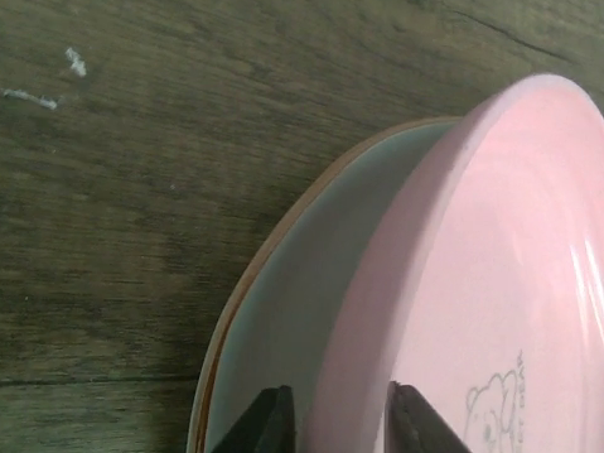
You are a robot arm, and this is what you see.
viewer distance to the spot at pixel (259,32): 14.6 cm
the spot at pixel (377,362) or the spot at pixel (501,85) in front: The spot at pixel (377,362)
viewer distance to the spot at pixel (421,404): 8.2 cm
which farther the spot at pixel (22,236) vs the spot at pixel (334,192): The spot at pixel (334,192)
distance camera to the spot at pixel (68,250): 11.9 cm
